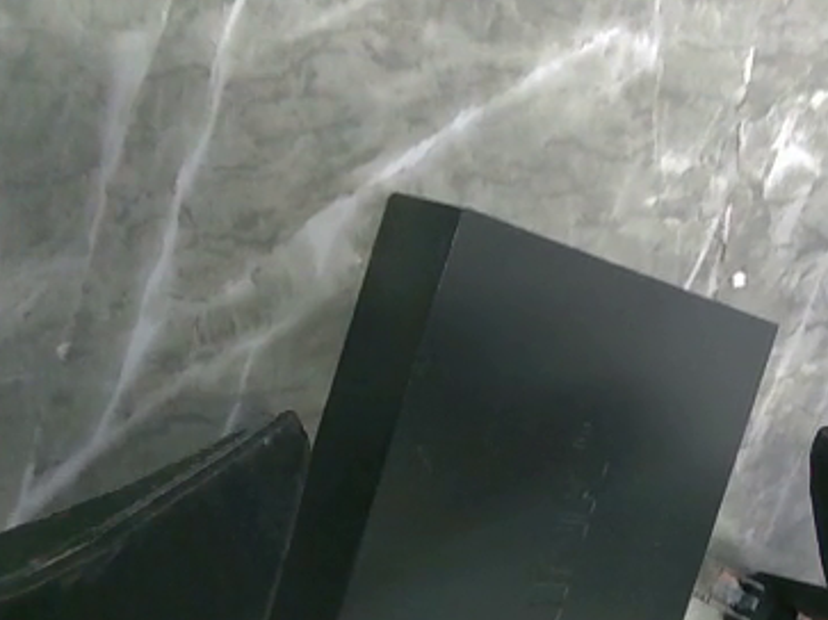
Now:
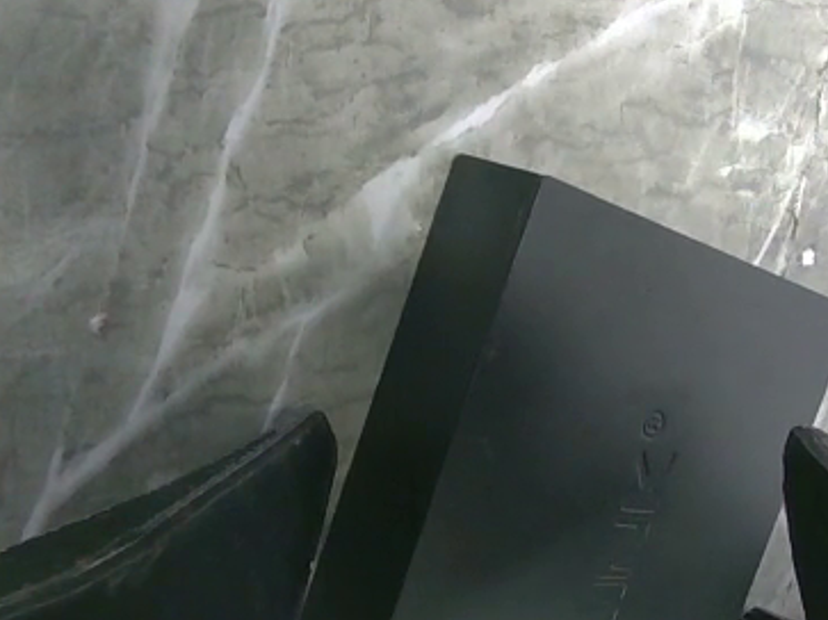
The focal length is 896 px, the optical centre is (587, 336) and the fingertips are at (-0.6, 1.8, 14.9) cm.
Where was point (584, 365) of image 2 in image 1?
[513, 382]
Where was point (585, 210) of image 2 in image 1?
[506, 242]
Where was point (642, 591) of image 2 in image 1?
[583, 593]
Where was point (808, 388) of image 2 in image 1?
[738, 404]
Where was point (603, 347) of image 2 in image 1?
[530, 365]
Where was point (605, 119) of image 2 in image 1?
[531, 157]
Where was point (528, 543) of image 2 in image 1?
[467, 546]
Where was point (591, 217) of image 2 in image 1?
[514, 248]
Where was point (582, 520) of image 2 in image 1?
[521, 525]
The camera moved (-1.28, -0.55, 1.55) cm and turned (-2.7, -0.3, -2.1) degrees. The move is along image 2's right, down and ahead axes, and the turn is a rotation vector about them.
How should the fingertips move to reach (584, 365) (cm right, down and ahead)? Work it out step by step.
Match in image 1: (513, 382)
Lens distortion: small
Without the rotation = (513, 382) rotated by (2.7, 0.3, 2.1) degrees = (517, 337)
Disparity in x = 517 − 584 = -67 px
Pixels from centre = 517 − 587 = -70 px
Depth = (focal length × move right − pixels from centre × move ahead) ÷ disparity = (896 × (-1.28) − (-70) × 1.55) ÷ (-67) = (-1146.88 − (-108.5)) ÷ (-67) = -1038.38 ÷ (-67) = 15.5 cm
Right of the camera = (x − centre x) × depth ÷ focal length = (584 − 587) × 15.5 ÷ 896 = -0.1 cm
Down from the camera = (y − centre y) × depth ÷ focal length = (365 − 336) × 15.5 ÷ 896 = 0.5 cm
From the fingertips = (right, down, depth) − fingertips = (-0.1, 0.5, 15.5) − (-0.6, 1.8, 14.9) = (0.5, -1.3, 0.6) cm
Between the fingers? maybe
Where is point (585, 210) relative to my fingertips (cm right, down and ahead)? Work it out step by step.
Match in image 1: (506, 242)
Lens distortion: small
Without the rotation = (506, 242) rotated by (2.7, 0.3, 2.1) degrees = (515, 196)
Disparity in x = 515 − 585 = -70 px
Pixels from centre = 515 − 587 = -72 px
Depth = (focal length × move right − pixels from centre × move ahead) ÷ disparity = (896 × (-1.28) − (-72) × 1.55) ÷ (-70) = (-1146.88 − (-111.6)) ÷ (-70) = -1035.28 ÷ (-70) = 14.8 cm
Right of the camera = (x − centre x) × depth ÷ focal length = (585 − 587) × 14.8 ÷ 896 = 0.0 cm
Down from the camera = (y − centre y) × depth ÷ focal length = (210 − 336) × 14.8 ÷ 896 = -2.1 cm
From the fingertips = (right, down, depth) − fingertips = (0.0, -2.1, 14.8) − (-0.6, 1.8, 14.9) = (0.6, -3.9, -0.1) cm
Between the fingers? no
